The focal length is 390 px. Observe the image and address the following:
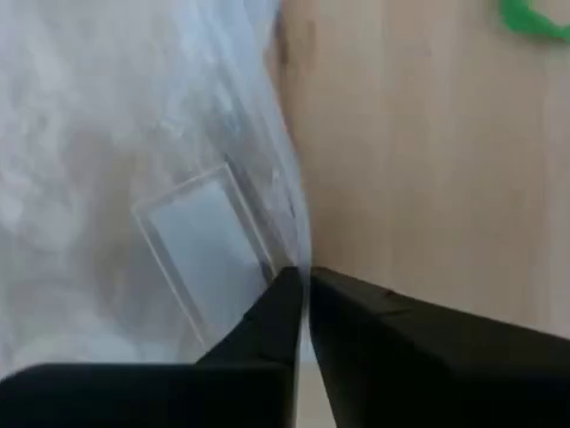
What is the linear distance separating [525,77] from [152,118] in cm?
9.9

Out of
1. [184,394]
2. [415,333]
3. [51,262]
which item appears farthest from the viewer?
[51,262]

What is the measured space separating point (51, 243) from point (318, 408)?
0.304ft

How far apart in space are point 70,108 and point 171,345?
0.070 meters

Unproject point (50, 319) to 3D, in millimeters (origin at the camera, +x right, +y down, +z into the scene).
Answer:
(-67, 30, 105)

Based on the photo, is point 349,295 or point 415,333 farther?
point 349,295

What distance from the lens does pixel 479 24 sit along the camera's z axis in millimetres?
102

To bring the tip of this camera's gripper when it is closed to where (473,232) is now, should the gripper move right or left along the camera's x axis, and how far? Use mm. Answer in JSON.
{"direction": "right", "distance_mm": 49}

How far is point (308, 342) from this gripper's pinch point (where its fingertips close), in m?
0.018

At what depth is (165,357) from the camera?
0.110m

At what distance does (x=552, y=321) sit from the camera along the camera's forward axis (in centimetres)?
12.1

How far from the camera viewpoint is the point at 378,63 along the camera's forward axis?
10.1 centimetres

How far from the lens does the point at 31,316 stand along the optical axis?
0.105 m

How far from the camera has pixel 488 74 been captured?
0.105 m

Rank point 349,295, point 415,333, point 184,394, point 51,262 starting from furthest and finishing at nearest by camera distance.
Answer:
point 51,262 → point 349,295 → point 415,333 → point 184,394

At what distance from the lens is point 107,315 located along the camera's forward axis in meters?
0.106

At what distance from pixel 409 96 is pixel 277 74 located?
3.6 centimetres

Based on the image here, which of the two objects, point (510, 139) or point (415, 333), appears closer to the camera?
point (415, 333)

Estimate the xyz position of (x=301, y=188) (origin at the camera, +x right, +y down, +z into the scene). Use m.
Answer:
(0.004, -0.007, 0.105)

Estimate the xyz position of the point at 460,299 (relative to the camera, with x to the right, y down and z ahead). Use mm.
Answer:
(52, 25, 117)

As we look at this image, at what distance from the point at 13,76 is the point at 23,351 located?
7.6 centimetres

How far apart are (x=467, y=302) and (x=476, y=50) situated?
7.1 cm

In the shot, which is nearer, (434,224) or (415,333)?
(415,333)

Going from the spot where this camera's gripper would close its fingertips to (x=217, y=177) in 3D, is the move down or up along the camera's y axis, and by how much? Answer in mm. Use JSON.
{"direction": "up", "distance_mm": 29}

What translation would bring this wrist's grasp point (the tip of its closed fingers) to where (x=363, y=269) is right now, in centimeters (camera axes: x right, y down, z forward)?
(1.8, -0.4, 0.3)

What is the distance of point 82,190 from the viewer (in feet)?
0.324

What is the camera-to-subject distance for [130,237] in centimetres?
10.2
